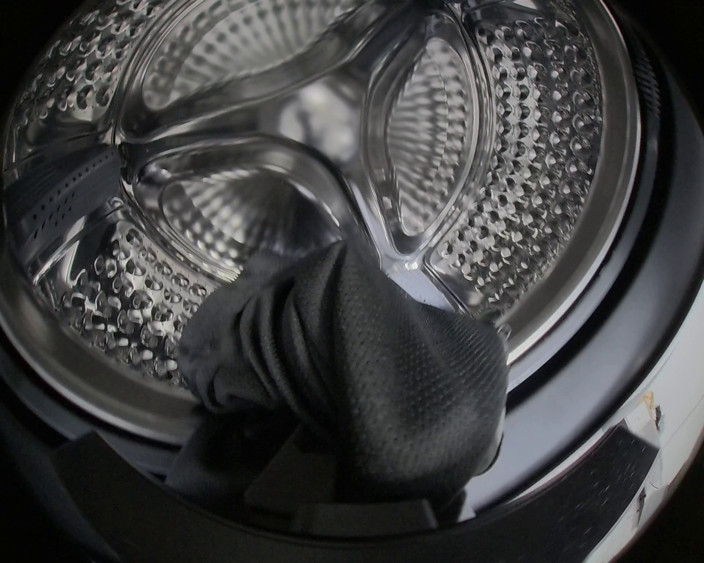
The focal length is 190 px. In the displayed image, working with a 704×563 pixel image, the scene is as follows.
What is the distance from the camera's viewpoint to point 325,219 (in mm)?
243

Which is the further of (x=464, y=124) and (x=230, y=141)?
(x=464, y=124)

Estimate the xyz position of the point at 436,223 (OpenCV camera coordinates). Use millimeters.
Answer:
(147, -101, 308)

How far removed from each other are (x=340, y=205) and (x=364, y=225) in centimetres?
4.7

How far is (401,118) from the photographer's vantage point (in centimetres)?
17.8

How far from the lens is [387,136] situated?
185 mm

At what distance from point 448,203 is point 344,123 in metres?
0.216

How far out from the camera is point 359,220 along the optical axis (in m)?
0.254

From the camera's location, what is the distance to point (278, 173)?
0.635 ft

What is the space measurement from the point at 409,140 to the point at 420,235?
15.6cm

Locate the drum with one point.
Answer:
(514, 110)

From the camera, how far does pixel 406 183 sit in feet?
0.794

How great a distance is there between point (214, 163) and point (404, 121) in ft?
0.748

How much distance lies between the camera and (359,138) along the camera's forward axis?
180mm

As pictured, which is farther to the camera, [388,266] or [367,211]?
[388,266]

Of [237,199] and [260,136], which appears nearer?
[260,136]

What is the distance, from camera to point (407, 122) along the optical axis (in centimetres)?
18.8

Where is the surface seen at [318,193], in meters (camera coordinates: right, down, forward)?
(-0.041, -0.107, 0.218)
